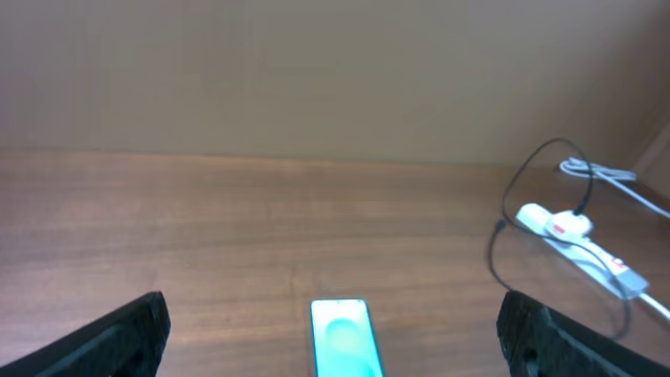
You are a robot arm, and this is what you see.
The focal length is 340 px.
Relative to where the gripper currently aims, the phone near column 345, row 345 lies 11 mm right and 244 mm down.
Along where the gripper points, the separation between its tips and the phone near column 345, row 345 is 187 mm.
